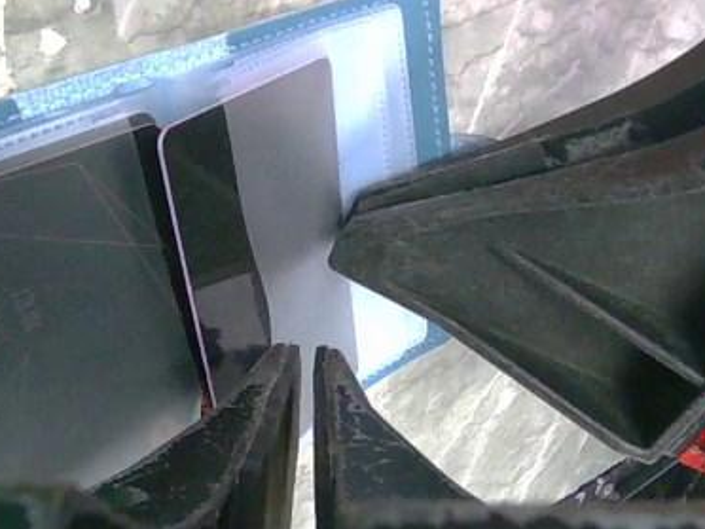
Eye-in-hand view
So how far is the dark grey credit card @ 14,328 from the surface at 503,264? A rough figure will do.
~10 cm.
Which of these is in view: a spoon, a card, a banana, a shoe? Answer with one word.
card
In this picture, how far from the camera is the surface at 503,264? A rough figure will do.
~16 cm.
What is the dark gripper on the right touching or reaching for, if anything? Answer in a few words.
a card in a blue holder
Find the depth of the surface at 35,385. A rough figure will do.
~13 cm.
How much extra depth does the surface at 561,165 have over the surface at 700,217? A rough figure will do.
~2 cm.
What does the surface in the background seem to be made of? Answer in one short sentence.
It looks like stone or a marble-like material.
